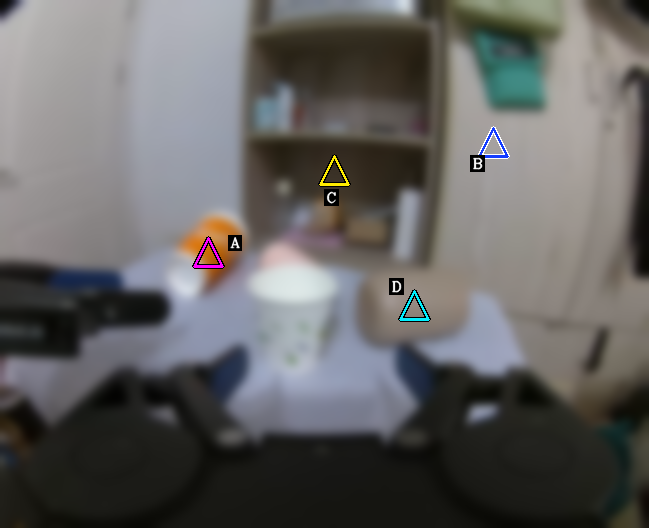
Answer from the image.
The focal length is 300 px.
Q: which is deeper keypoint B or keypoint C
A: Keypoint C.
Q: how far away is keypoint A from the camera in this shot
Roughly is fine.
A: ~37 centimeters.
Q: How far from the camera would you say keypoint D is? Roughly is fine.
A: ~27 centimeters.
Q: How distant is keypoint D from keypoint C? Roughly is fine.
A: ~75 centimeters.
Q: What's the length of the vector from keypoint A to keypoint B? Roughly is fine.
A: ~55 centimeters.
